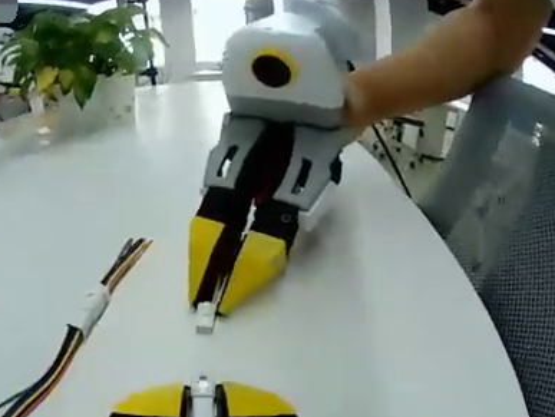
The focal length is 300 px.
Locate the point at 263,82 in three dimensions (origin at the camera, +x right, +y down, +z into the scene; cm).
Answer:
(-0.5, -7.4, 16.9)

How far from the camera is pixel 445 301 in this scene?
0.572ft

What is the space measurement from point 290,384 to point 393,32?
4995mm

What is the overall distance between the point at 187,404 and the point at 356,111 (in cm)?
21.6

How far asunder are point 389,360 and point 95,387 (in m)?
0.145

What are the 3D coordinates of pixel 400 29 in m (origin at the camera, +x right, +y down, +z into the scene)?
(2.043, -2.743, 3.799)

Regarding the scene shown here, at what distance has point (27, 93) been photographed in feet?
1.644

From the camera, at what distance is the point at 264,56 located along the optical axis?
0.511 feet

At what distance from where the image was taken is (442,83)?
0.241 metres

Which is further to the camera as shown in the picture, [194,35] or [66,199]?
[194,35]

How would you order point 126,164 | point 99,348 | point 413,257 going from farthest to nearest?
point 126,164, point 413,257, point 99,348

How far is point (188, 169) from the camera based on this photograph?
0.344 m

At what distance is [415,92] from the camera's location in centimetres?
24.5

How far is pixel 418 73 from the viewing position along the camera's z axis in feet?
0.785

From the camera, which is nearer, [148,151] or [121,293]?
[121,293]

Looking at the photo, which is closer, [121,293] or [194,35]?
[121,293]

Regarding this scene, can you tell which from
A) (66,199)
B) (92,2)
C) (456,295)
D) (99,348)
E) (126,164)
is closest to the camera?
(99,348)

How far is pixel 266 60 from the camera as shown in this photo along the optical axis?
0.157 metres

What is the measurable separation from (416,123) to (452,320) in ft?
11.491

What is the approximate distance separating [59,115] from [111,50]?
18.2cm

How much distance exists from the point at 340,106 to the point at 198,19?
17.964 feet

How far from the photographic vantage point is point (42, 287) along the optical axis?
0.152 meters

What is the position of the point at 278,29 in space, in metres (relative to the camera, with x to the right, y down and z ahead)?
(0.006, -0.102, 0.151)
